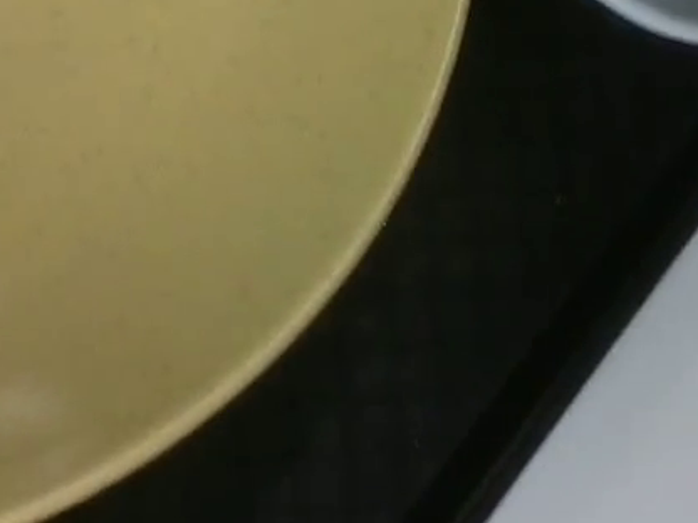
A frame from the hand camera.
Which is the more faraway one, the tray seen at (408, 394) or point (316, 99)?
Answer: the tray seen at (408, 394)
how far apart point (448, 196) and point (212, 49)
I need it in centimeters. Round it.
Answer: 7cm
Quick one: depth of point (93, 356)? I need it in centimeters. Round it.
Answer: 25cm
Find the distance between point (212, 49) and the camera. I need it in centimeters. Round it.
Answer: 28cm
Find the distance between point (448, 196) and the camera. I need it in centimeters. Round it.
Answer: 32cm
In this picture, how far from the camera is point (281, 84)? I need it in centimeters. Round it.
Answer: 26cm
